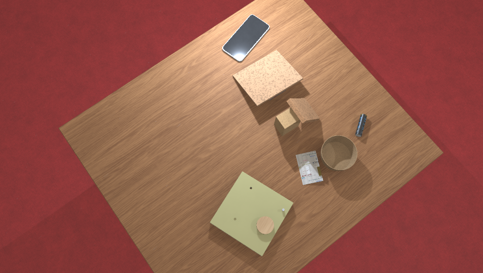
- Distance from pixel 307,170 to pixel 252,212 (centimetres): 19
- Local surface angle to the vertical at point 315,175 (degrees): 82
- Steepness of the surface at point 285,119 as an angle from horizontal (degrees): 0
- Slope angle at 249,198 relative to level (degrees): 0
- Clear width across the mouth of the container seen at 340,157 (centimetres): 10
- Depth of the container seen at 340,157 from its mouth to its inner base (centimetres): 4
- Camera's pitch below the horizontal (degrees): 74
